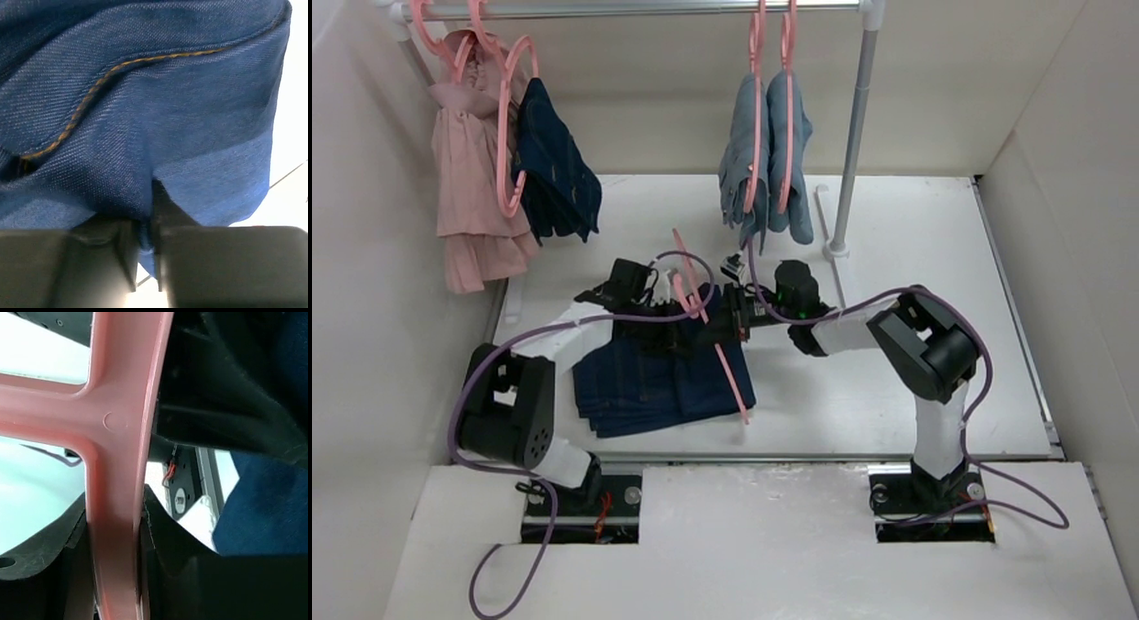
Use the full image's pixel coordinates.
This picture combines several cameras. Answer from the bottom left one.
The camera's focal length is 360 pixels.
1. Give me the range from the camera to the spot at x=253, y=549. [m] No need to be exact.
0.21m
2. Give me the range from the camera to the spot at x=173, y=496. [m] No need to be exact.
0.47m
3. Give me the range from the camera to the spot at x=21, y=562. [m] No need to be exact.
0.07m
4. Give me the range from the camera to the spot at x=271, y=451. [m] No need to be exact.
0.17m
